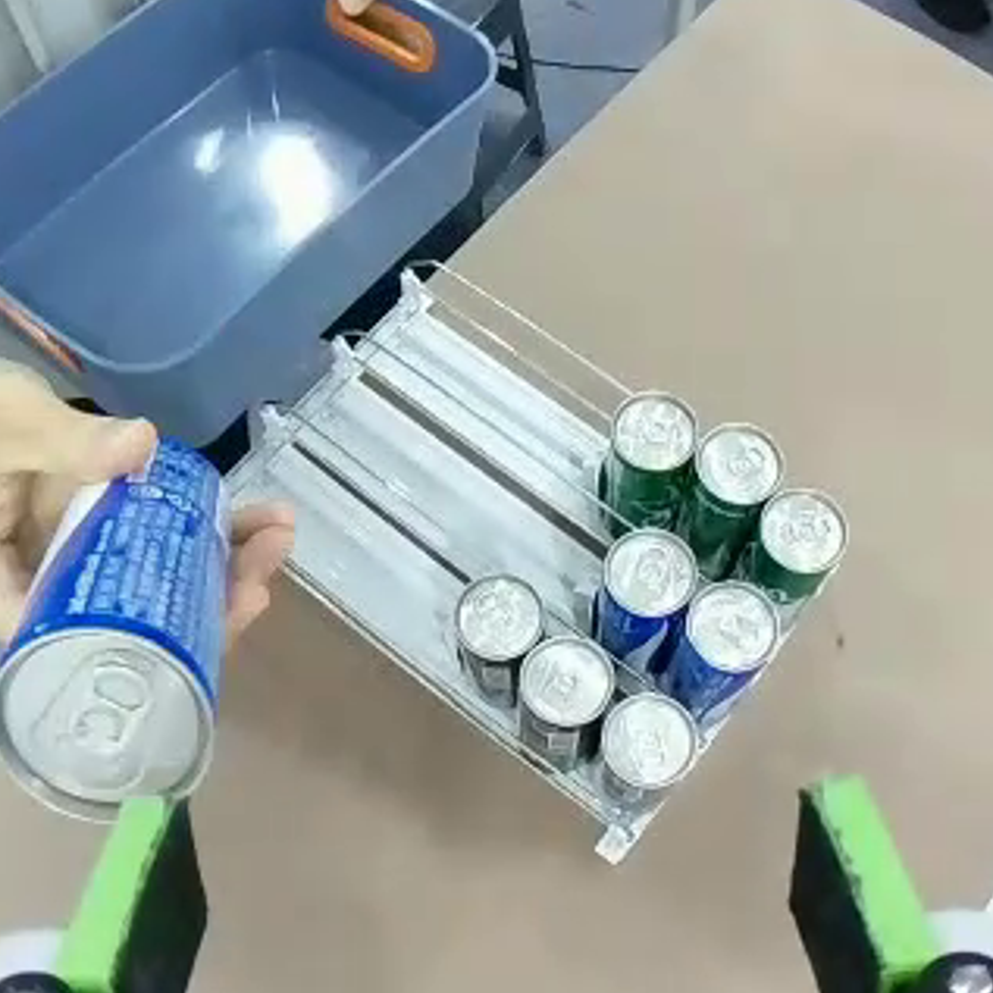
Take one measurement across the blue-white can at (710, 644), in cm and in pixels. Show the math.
True size: about 4.8 cm
Endpoints: (681, 630), (760, 669)
Apparent size = sqrt((760 - 681)^2 + (669 - 630)^2) = 88 px
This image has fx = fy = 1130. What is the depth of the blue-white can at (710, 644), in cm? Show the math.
Depth = focal length * true size / apparent size = 1130 * 4.8 / 88 = 61.6 cm
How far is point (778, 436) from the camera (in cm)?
80.5
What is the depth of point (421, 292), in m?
0.85
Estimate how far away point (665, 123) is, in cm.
93.6
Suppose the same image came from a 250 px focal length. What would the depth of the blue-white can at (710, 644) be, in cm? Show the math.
Depth = focal length * true size / apparent size = 250 * 4.8 / 88 = 13.6 cm
